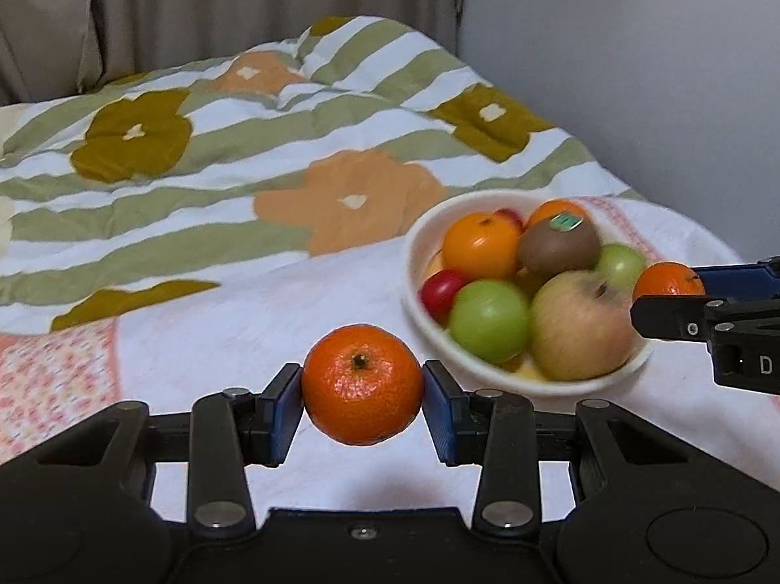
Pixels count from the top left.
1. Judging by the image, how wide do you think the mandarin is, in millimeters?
36 mm
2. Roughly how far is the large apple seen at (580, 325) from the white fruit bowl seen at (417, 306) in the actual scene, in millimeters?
104 mm
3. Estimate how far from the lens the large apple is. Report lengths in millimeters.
264 mm
